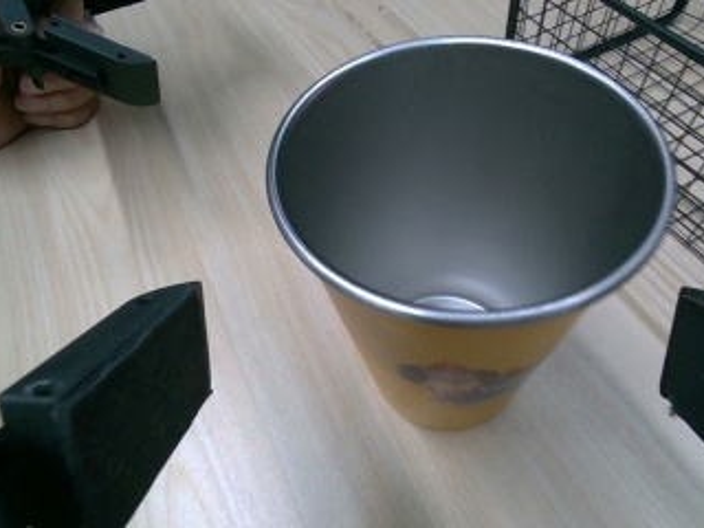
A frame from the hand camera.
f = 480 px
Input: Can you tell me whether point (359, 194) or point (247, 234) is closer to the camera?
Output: Point (359, 194).
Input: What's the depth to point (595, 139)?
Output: Roughly 11.5 cm.
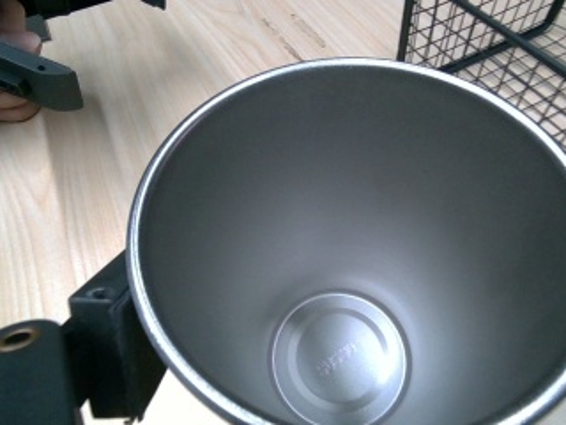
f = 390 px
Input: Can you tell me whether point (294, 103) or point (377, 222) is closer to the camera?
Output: Point (294, 103).
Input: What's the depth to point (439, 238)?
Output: Roughly 9.8 cm.
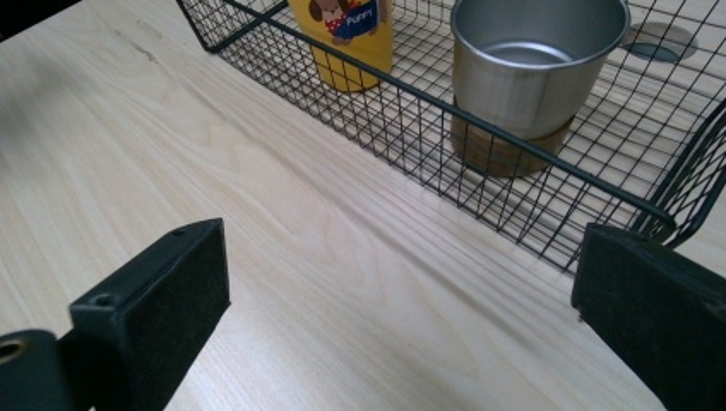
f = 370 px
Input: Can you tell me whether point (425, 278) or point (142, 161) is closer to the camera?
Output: Point (425, 278).
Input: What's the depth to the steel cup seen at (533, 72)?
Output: Roughly 15.6 cm.
